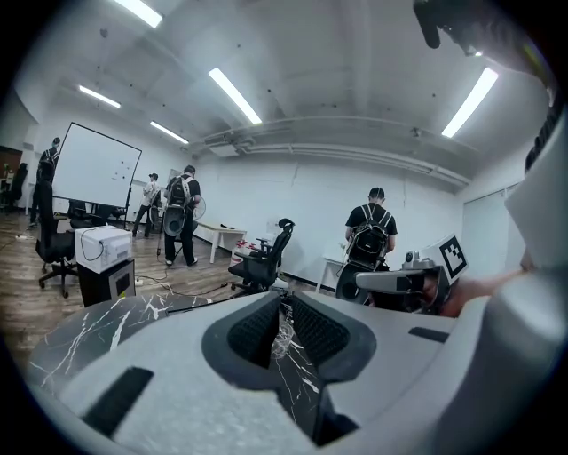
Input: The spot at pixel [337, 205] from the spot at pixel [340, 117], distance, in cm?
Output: 170.9
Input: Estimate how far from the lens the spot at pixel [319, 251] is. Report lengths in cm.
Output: 281.7
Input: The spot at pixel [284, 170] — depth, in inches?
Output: 129.6
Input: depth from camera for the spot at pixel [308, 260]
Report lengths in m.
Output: 2.878
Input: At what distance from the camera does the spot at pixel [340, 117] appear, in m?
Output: 1.814
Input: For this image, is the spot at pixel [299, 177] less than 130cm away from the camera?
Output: No.
